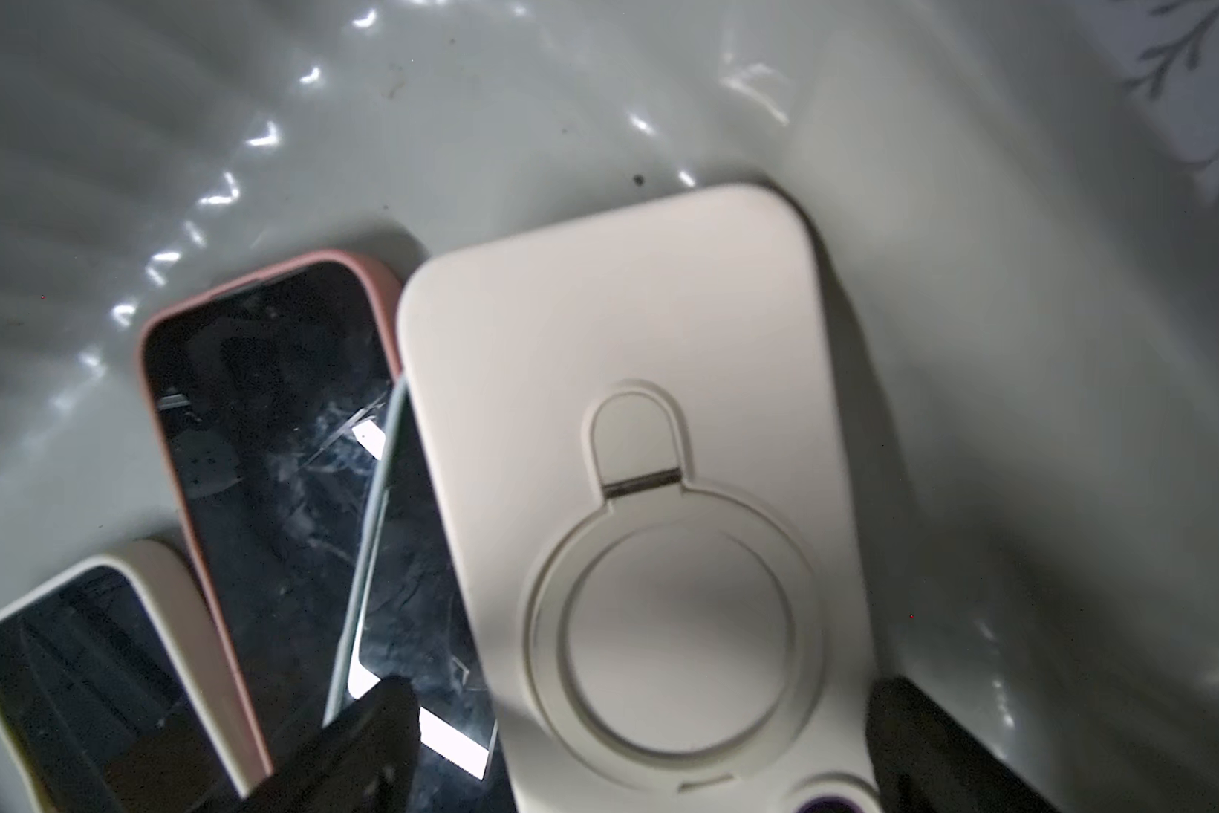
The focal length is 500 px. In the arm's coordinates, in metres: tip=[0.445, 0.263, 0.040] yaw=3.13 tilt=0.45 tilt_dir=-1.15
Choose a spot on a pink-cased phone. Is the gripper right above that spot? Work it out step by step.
Pink-cased phone: pixel (381, 286)
Where the gripper would land: (652, 703)
Error right in the picture ≈ -0.061 m
Error up in the picture ≈ 0.075 m
Picture right, in the arm's axes = (cos(yaw), sin(yaw)) = (cos(3.13), sin(3.13)) = (-1.000, 0.012)
Picture up, in the arm's axes = (-sin(yaw), cos(yaw)) = (-0.012, -1.000)
Move = error right × picture right + error up × picture up = -0.061 × (-1.000, 0.012) + 0.075 × (-0.012, -1.000) = (0.060, -0.076) m
Goal = tip + move = (0.445, 0.263) + (0.060, -0.076) = (0.505, 0.187) m
Length of the move = √(0.060² + (-0.076)²) = 0.097 m
Lined up (within 0.02 m)? 0.097 ≥ 0.02, so no
